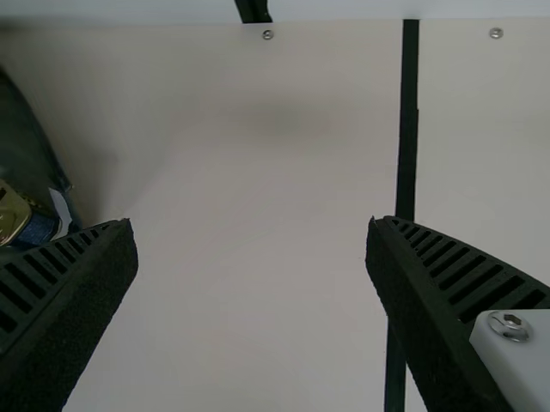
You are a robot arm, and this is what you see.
Operator: camera to pixel 344,86 distance pls
Robot: 38.1 cm
Operator: Guess how far pixel 440,215 is from the lens.
Robot: 33.3 cm
Operator: Let me know the depth of pixel 435,190.
Robot: 33.9 cm
Operator: Does the gap between the lens and pixel 48,177 exceed 10 cm? (Y/N)
Robot: Y
Operator: I'd like the distance from the camera to pixel 167,298.
Robot: 36.1 cm
Operator: Along the viewing direction, how far away is pixel 398,166?
Robot: 35.1 cm
